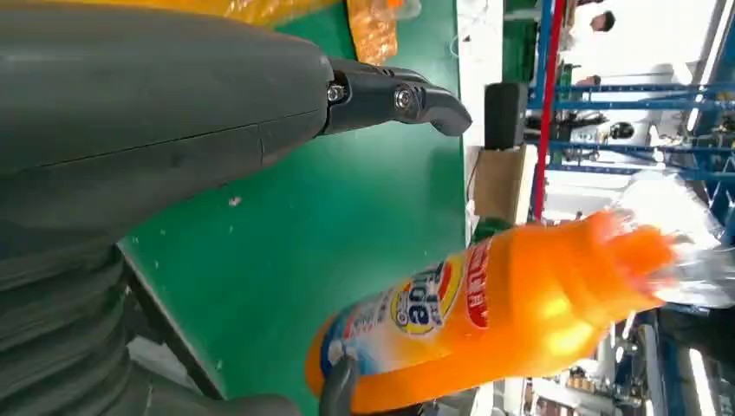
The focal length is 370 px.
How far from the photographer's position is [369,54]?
478 mm

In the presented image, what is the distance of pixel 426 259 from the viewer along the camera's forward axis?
0.81m

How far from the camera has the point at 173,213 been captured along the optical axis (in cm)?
27.8
